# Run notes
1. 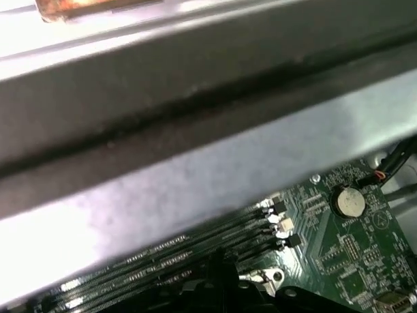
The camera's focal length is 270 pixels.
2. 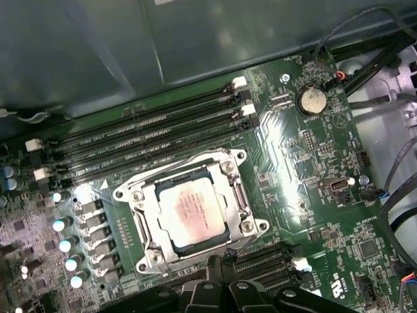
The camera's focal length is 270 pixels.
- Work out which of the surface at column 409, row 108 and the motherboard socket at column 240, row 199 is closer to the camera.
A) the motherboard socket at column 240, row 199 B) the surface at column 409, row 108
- A
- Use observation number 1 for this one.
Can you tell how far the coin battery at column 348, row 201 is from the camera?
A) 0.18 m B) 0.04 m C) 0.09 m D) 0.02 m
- A
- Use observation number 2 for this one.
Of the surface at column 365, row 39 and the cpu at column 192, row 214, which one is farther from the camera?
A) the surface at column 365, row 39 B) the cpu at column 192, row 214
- A
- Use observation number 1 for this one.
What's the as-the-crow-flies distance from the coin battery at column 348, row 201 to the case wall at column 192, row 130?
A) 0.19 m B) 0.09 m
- A
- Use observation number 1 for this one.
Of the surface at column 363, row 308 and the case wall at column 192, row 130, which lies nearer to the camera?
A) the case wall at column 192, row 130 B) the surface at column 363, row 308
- A
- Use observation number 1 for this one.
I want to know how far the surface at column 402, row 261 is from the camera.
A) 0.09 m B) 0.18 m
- B
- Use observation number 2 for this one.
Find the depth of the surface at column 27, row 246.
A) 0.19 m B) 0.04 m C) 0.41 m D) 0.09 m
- A
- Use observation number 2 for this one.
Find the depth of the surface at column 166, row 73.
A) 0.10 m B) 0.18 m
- B
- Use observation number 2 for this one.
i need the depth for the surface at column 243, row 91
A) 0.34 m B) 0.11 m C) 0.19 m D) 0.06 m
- C
